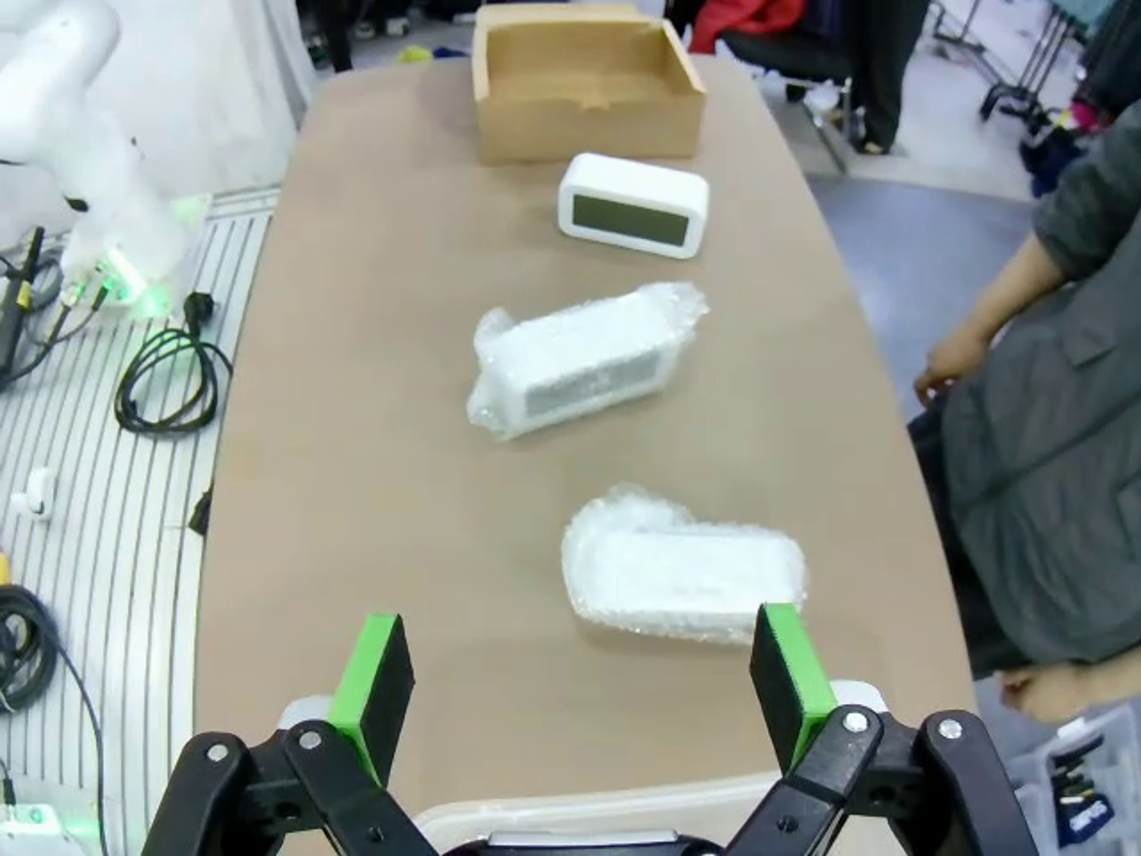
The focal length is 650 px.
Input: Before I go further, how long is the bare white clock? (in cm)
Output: 13.8 centimetres.
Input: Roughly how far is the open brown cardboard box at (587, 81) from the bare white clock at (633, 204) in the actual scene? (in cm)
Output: 31.8 centimetres.
